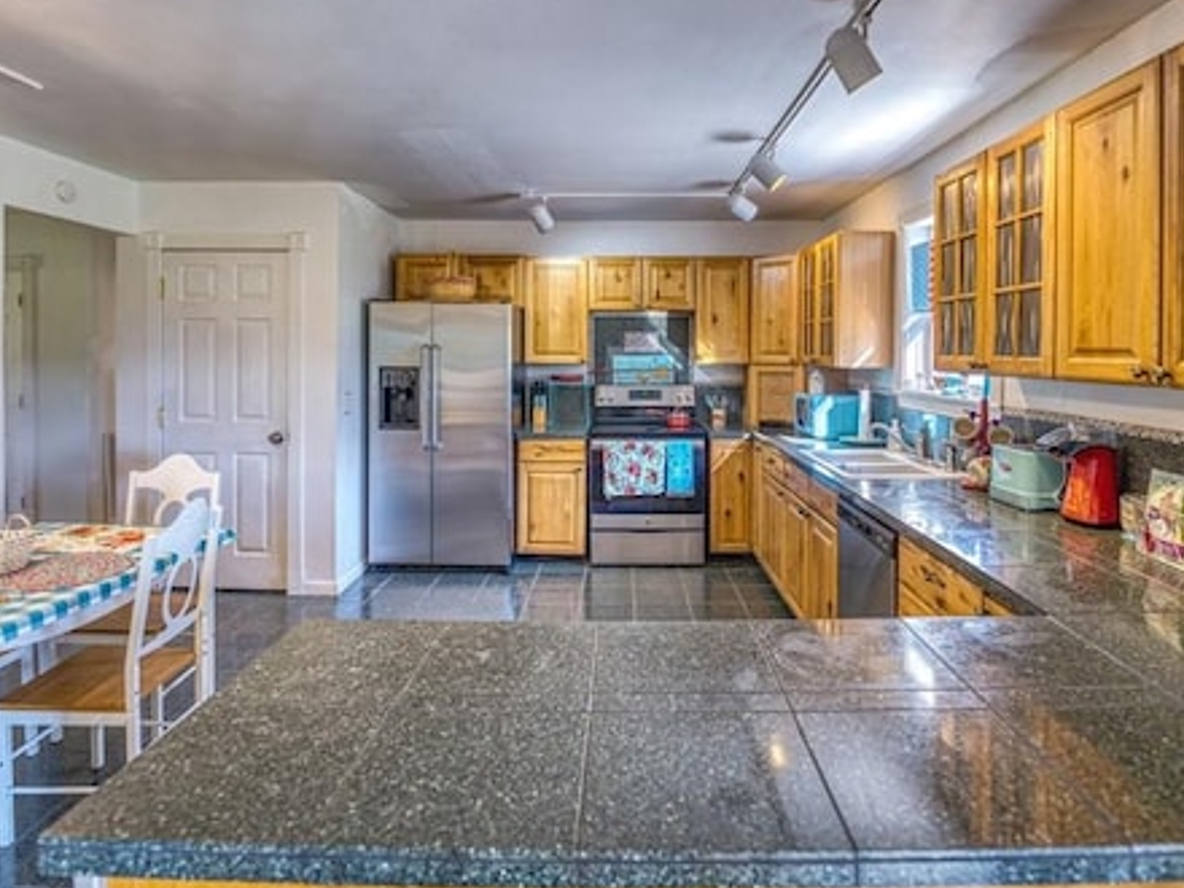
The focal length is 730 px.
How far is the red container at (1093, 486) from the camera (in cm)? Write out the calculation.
Edge pixels: (1089, 444), (1089, 527)
Actual span ~ 25.7 cm
Span in the image = 527 - 444 = 83 px
Depth = focal length * actual span / span in the image = 730 * 25.7 / 83 = 226.0 cm
